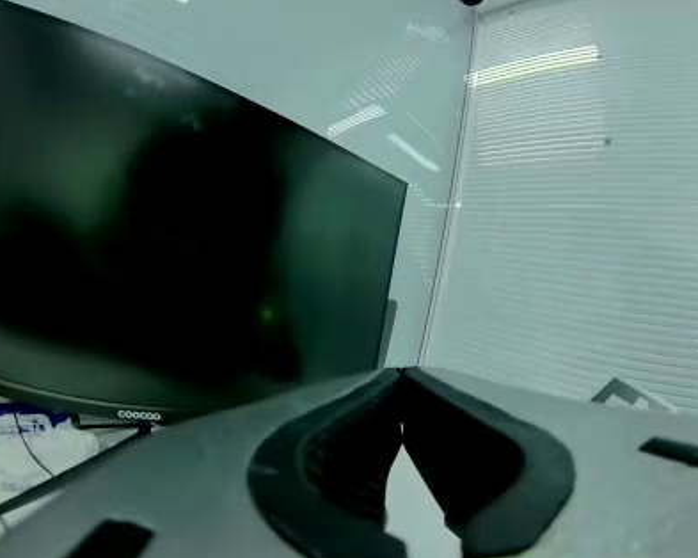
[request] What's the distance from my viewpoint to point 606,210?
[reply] About 49.4 centimetres.
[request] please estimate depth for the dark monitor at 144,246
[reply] About 23.5 centimetres.
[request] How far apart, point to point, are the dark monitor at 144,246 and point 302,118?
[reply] About 39.3 centimetres.
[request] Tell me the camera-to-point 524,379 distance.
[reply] About 63.9 centimetres.
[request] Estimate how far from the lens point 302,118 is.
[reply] About 48.1 centimetres.
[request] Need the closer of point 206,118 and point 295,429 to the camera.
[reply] Point 295,429.
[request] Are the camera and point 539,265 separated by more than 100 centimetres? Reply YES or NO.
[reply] NO.
